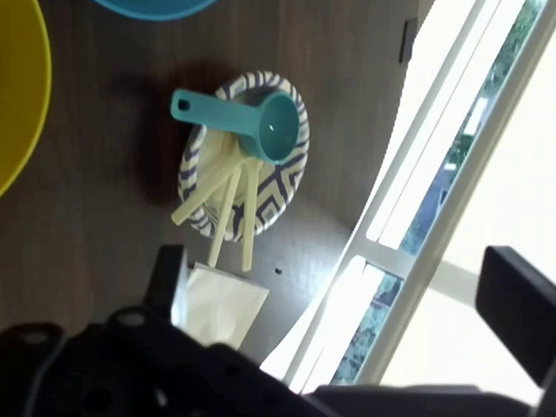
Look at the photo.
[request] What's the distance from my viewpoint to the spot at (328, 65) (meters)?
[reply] Around 0.56m.
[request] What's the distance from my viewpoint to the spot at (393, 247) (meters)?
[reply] Around 1.13m.
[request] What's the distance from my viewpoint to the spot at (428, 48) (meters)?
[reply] Around 1.15m.
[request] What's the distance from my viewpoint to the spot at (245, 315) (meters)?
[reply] Around 0.60m.
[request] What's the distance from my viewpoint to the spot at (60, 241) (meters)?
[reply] Around 0.39m.
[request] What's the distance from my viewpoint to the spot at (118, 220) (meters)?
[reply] Around 0.43m.
